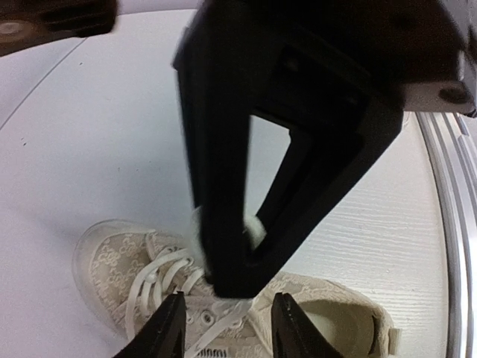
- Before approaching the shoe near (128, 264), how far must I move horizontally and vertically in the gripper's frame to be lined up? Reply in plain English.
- It's 79 millimeters to the left and 49 millimeters down in the gripper's frame.
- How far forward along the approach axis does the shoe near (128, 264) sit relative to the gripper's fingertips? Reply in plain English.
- The shoe near (128, 264): 65 millimeters.
